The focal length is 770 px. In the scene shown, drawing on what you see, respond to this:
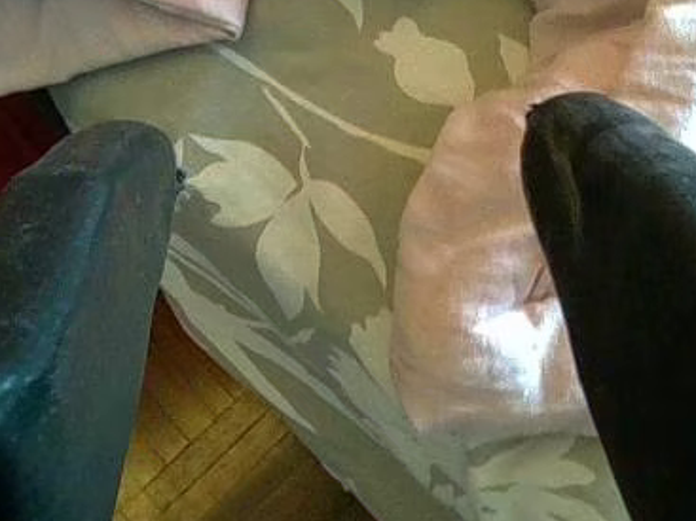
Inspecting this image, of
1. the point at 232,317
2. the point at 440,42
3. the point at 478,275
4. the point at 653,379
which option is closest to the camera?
the point at 653,379

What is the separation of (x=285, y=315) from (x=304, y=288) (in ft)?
0.09

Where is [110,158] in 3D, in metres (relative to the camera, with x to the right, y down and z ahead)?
(-0.025, -0.011, 0.080)

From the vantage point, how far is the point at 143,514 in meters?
0.64

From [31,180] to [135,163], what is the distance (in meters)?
0.01

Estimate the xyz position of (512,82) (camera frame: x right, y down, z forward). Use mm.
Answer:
(51, -56, 236)

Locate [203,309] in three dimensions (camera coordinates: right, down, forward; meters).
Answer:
(-0.069, 0.023, 0.359)

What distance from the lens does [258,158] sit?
26.9 cm

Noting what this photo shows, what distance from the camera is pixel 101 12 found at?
0.864ft

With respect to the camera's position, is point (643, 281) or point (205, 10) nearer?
point (643, 281)

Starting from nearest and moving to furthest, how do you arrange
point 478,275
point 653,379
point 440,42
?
point 653,379 → point 478,275 → point 440,42

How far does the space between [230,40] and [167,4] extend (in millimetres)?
24

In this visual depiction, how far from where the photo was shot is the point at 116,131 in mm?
89

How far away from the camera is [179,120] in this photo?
0.28 m

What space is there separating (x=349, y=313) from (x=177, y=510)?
1.479ft

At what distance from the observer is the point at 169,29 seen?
0.852 feet

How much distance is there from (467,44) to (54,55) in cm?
15.4

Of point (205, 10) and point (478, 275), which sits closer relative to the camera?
point (478, 275)

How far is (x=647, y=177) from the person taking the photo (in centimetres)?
7.4

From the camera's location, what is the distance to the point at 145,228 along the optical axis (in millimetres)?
85

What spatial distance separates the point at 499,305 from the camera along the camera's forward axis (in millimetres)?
206

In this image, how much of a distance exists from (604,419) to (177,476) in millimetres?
616

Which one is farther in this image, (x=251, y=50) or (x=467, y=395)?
(x=251, y=50)
